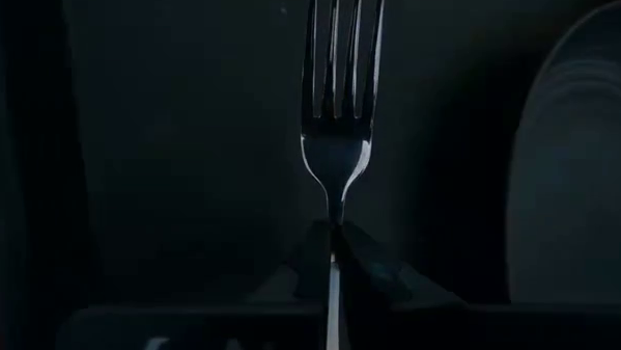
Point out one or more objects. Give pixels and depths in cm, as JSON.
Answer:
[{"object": "tines", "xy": [348, 80], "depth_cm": 10.9}, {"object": "fork", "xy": [340, 108], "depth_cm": 10.8}]

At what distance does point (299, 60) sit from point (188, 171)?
67mm

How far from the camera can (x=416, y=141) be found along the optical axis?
17.2 cm

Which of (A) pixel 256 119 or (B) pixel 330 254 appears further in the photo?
(A) pixel 256 119

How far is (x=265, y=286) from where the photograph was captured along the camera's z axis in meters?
0.065

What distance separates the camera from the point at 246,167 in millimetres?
136

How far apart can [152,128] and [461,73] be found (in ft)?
0.529

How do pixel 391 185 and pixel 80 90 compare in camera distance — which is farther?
pixel 391 185

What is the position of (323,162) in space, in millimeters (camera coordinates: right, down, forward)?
(4, -4, 106)

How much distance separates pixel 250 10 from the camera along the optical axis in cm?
14.1

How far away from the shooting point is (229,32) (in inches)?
5.38

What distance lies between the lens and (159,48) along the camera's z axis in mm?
126

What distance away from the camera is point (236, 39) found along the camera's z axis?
0.138m

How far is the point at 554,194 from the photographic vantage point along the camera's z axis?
0.204 metres

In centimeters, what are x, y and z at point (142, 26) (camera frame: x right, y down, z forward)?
(-6.2, -5.5, 12.4)

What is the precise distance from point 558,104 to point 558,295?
117mm

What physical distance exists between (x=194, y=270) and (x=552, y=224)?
205 mm

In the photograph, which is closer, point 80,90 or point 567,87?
point 80,90
